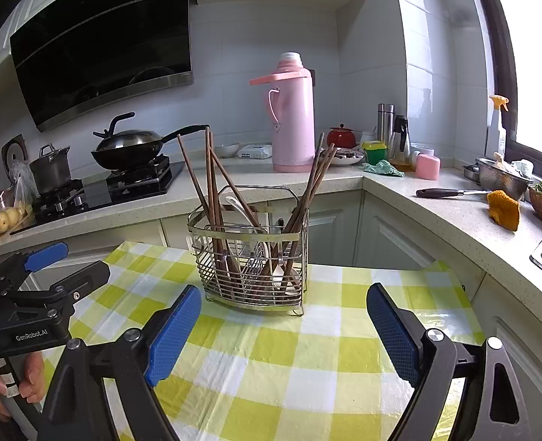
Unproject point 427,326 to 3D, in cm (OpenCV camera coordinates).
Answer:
(23.8, 16.3, 26.8)

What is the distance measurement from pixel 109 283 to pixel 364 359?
1.658 feet

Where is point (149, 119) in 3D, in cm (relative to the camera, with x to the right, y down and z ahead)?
(-60.3, -49.5, 94.9)

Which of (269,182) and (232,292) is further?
(269,182)

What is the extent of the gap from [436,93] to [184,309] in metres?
1.051

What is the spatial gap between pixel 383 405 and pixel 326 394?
7.3 centimetres

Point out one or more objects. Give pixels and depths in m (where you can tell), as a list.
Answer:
- tall pink flask (293,117): 0.616 m
- shiny wire basket (251,256)
- white spoon (238,206): 0.335 m

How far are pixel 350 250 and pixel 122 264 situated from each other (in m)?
0.702

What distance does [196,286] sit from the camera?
404 millimetres

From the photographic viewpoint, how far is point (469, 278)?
1.053 ft

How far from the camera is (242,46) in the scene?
889 mm

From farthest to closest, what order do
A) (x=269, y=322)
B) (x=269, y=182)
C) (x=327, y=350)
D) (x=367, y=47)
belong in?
1. (x=367, y=47)
2. (x=269, y=182)
3. (x=269, y=322)
4. (x=327, y=350)

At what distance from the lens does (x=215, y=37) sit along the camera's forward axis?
841mm

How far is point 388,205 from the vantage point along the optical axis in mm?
568

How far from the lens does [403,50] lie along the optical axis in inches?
22.22

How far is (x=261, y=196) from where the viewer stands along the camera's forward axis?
0.590 meters

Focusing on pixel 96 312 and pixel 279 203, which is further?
pixel 279 203

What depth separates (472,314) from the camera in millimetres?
258
